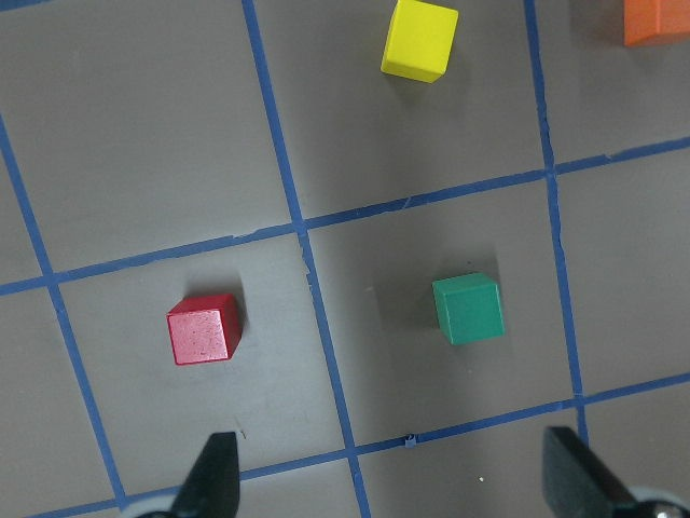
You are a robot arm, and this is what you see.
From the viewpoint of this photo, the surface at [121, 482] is 51.6 centimetres away.
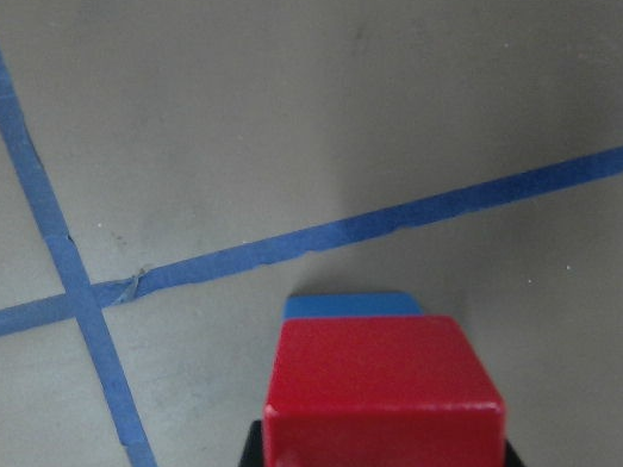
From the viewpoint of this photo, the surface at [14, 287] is 21.2 centimetres away.
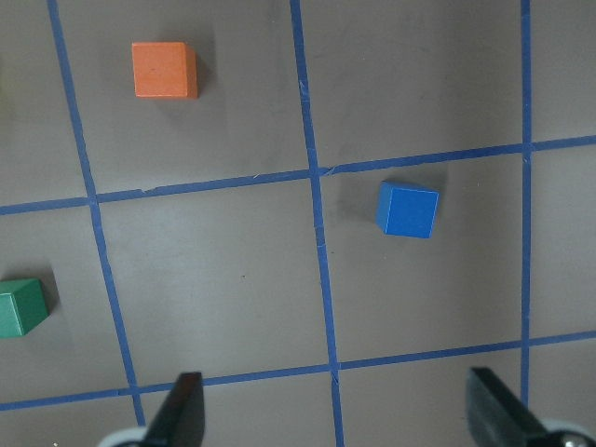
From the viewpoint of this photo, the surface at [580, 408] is 56.1 centimetres away.
